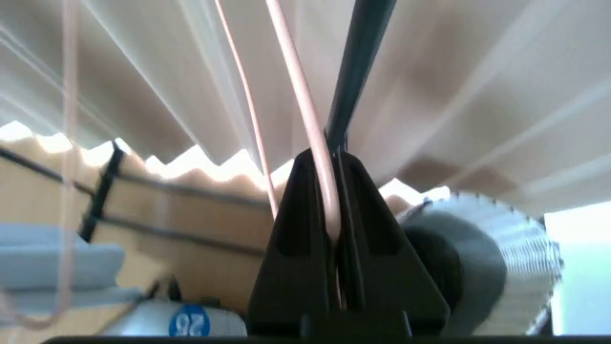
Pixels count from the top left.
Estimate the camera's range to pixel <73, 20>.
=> 476 millimeters
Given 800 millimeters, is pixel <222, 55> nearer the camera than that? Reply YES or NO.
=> YES
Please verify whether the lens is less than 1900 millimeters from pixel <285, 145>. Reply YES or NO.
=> YES
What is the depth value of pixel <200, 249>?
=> 1012 millimeters
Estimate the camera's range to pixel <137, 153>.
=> 991 millimeters
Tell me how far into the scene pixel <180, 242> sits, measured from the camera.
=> 1015 millimeters
